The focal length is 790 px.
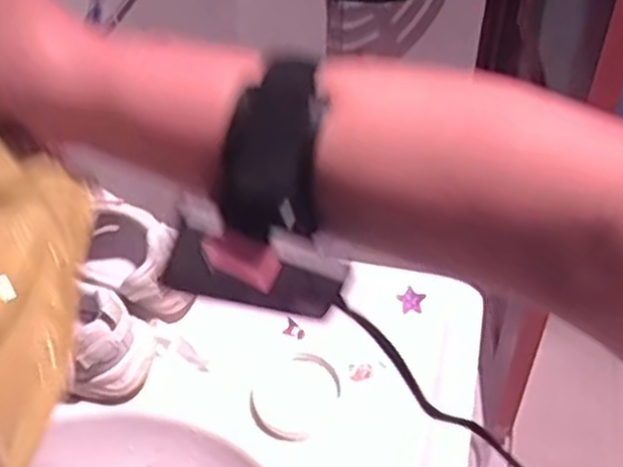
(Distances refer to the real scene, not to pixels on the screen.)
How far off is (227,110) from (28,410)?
135 mm

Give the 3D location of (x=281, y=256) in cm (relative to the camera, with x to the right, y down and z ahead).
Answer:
(-1.1, 0.8, 29.4)

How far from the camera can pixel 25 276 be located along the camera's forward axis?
0.978 feet

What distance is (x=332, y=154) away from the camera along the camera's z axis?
293 mm

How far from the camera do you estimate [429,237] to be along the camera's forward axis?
0.299 metres

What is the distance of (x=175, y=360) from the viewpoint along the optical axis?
59.8 centimetres

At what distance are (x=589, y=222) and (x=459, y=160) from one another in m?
0.048

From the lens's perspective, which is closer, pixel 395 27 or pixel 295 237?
pixel 295 237

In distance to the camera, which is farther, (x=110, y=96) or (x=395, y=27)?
(x=395, y=27)

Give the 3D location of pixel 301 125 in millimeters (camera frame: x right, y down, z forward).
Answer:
(-4, -39, 282)

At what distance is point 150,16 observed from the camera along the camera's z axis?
1.391 m

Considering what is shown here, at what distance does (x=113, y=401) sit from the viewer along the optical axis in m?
0.577

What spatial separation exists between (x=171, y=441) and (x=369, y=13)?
1072 millimetres

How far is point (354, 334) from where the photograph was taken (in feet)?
1.955

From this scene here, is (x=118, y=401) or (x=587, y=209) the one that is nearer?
(x=587, y=209)

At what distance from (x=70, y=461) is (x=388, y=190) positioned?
1.349 ft

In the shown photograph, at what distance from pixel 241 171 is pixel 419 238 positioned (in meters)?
0.073

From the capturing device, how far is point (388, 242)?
12.13 inches

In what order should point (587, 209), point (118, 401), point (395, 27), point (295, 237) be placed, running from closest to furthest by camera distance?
point (587, 209) → point (295, 237) → point (118, 401) → point (395, 27)

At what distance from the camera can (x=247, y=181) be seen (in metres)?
0.286

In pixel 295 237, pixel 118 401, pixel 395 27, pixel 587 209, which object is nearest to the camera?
pixel 587 209

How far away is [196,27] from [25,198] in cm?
113.8

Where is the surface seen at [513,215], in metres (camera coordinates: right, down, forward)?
(0.071, -0.006, 0.277)
